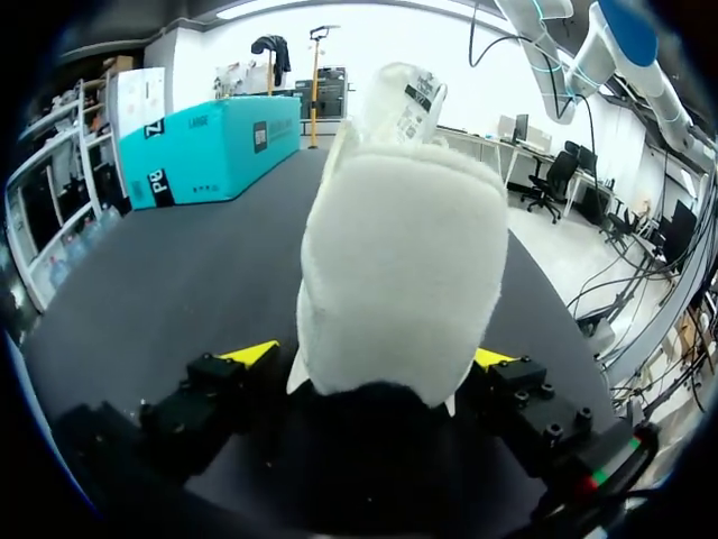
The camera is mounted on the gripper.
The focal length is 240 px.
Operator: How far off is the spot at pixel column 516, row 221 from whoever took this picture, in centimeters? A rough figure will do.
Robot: Roughly 214 centimeters
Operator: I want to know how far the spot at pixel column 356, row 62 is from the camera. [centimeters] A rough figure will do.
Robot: Roughly 205 centimeters
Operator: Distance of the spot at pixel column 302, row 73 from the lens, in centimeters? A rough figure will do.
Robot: Roughly 203 centimeters
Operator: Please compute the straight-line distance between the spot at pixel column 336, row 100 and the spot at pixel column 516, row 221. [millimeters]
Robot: Roughly 2364 millimeters
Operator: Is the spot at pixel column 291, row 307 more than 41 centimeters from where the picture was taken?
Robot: No
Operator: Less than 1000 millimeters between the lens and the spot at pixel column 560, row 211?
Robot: No
